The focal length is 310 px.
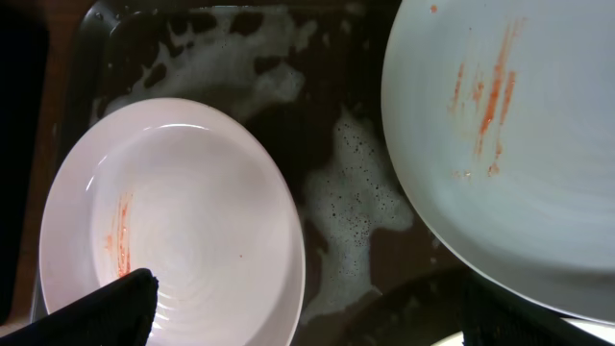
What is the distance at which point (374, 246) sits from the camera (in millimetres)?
166

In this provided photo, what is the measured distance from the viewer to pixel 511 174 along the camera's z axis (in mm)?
143

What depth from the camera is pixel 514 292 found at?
12.9cm

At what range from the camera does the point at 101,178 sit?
0.215 m

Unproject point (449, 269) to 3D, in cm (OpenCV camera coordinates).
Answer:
(7.2, 4.9, 15.5)

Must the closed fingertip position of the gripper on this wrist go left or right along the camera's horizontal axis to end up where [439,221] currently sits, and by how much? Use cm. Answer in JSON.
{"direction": "right", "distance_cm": 6.2}

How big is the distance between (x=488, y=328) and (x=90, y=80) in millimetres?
274

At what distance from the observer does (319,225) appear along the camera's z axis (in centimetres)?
17.5

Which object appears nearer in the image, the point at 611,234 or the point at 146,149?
the point at 611,234

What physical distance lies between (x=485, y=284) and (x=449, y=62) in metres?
0.104

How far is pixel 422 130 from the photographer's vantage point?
0.482 feet

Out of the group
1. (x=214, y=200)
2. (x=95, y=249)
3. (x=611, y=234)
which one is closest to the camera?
(x=611, y=234)

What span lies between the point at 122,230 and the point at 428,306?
0.198 meters

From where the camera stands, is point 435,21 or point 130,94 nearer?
point 435,21

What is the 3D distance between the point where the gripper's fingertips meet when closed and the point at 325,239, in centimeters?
7.9

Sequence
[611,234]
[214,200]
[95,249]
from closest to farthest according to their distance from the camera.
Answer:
[611,234] → [214,200] → [95,249]

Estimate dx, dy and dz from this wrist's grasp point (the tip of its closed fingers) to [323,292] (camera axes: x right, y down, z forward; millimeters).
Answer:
(11, 32, 77)

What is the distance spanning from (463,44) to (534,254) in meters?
0.101

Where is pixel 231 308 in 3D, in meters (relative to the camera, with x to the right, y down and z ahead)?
(-0.044, 0.082, 0.187)

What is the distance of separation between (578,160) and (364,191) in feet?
0.314

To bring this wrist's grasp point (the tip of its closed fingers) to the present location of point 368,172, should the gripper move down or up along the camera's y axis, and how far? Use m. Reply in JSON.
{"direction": "up", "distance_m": 0.035}

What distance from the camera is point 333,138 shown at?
0.574ft

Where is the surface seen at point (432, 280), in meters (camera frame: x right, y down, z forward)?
(0.065, 0.055, 0.157)

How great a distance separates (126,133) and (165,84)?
0.137 feet

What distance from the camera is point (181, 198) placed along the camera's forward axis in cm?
20.1

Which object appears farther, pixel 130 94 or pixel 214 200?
pixel 130 94

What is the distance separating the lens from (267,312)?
18.0cm
